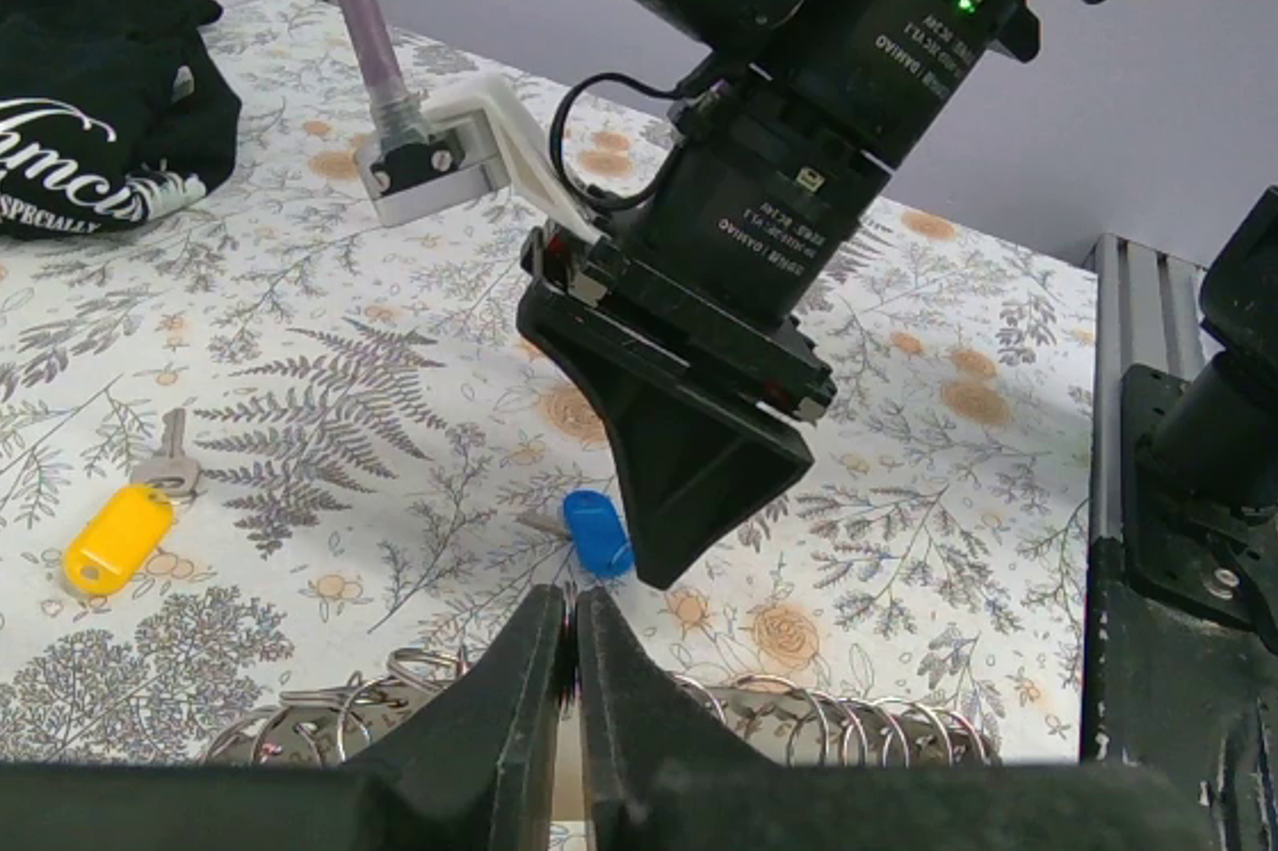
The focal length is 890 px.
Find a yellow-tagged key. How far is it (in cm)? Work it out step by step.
Position in the image: (117, 541)
Edges: (78, 588), (159, 492)
Size in pixels = √((159 - 78)² + (588 - 492)²) = 126 px
Physical size ≈ 4.5 cm
Depth = focal length · physical size / size in pixels = 890 · 4.5 / 126 = 31.8 cm
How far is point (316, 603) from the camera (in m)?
0.31
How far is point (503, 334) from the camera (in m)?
0.45
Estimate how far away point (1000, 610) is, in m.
0.37
